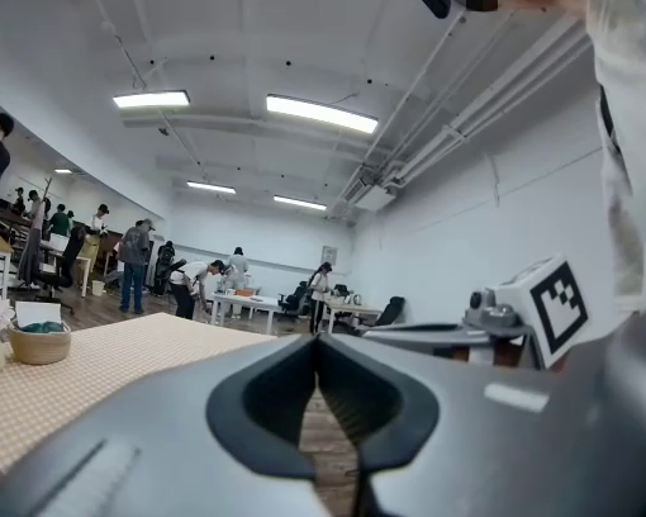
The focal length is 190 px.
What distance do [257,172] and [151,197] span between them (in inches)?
115.79

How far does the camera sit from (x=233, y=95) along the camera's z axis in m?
2.074

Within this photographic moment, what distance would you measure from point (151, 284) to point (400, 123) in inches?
274.11

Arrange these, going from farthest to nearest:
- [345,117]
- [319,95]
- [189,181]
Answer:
[189,181], [319,95], [345,117]

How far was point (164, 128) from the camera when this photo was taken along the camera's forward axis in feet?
5.982

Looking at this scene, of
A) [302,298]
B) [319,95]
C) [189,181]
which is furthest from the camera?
[302,298]

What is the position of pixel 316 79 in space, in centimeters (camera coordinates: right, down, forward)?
(-5.4, -229.2, 184.5)

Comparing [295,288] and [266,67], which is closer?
[266,67]

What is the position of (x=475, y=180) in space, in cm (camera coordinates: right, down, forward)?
(181.5, -86.8, 182.1)

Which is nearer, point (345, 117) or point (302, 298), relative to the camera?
point (345, 117)

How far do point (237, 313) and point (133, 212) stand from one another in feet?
12.008

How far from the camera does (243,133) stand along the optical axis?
257.2cm

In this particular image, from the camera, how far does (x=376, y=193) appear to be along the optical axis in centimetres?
330.5

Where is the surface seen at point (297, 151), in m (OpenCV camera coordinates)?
(-0.469, -1.996, 3.204)

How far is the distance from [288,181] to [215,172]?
1.869 m

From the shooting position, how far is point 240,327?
10.766 feet

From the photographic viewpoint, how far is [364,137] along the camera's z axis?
8.881 ft

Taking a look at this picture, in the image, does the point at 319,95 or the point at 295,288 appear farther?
the point at 295,288

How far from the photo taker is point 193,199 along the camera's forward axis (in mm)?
4741

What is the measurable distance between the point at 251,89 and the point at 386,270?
12.519 feet

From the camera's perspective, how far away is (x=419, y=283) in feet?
8.804

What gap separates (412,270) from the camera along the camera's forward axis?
2.900m

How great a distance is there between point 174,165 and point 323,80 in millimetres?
4112
